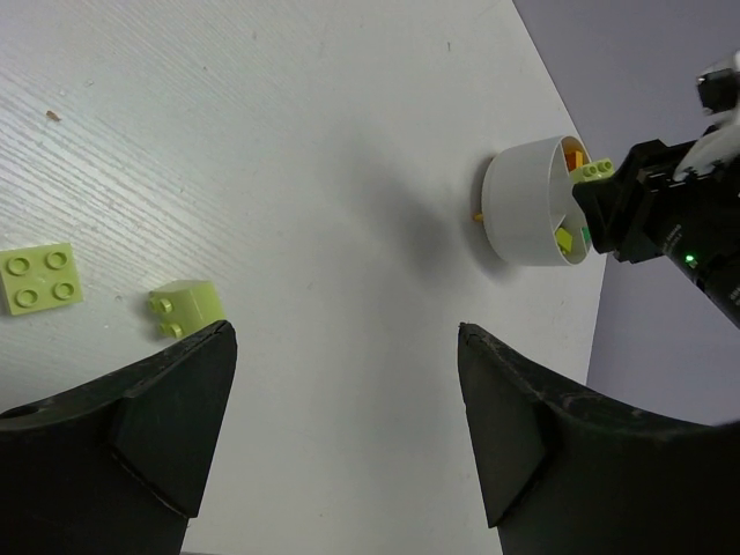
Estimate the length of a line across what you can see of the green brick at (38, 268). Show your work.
Actual span: about 3.1 cm
Edge pixels: (34, 247), (46, 309)
Span in the image = sqrt((46 - 34)^2 + (309 - 247)^2) = 63 px
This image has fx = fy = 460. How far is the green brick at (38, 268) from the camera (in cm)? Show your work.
Distance = focal length * actual span / span in the image = 460 * 3.1 / 63 = 22.6 cm
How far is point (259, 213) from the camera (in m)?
0.33
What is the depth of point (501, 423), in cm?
10.2
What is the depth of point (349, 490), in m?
0.40
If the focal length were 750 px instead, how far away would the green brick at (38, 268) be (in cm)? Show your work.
Distance = focal length * actual span / span in the image = 750 * 3.1 / 63 = 36.9 cm
